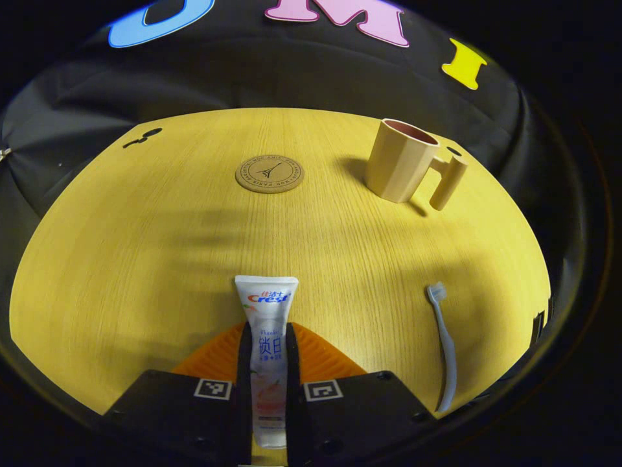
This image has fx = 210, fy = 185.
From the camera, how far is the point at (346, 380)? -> 2.7 inches
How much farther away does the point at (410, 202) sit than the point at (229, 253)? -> 3.6 inches
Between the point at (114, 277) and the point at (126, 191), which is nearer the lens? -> the point at (114, 277)
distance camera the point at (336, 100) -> 18.9 inches
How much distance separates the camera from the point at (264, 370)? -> 3.6 inches
